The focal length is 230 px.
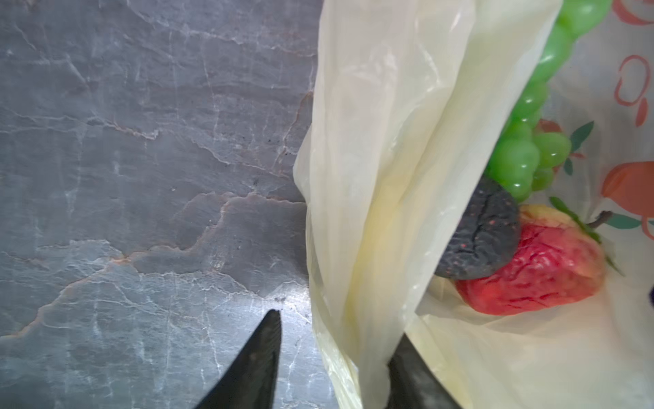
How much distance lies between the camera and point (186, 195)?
12.9 cm

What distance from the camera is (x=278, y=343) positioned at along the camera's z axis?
0.08m

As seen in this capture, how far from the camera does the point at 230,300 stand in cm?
13.6

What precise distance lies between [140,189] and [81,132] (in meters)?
0.04

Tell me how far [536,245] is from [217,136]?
0.18 meters

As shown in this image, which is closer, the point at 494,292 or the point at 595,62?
the point at 494,292

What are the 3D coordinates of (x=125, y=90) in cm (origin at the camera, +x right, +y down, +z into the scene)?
(-10.7, -5.2, 12.2)

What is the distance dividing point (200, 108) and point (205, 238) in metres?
0.07

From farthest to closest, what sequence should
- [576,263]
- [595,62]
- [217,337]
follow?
[595,62] → [217,337] → [576,263]

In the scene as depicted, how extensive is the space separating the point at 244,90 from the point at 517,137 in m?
0.14

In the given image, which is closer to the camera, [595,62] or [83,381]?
[83,381]

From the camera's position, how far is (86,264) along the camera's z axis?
4.90 inches

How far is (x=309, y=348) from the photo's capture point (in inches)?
5.67

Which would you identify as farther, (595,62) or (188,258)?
(595,62)

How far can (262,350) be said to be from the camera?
0.234 ft

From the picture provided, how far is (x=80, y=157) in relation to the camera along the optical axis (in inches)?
4.76

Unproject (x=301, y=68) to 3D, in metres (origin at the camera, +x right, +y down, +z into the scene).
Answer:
(-0.015, -0.069, 0.132)

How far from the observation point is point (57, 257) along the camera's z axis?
123 mm

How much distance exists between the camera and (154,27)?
12.1 centimetres

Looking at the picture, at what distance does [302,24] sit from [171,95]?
8.2 cm

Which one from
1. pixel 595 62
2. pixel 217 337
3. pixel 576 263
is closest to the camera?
pixel 576 263

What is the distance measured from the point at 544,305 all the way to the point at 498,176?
0.07 metres

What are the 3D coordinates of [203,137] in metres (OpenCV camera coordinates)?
(-0.069, -0.031, 0.128)
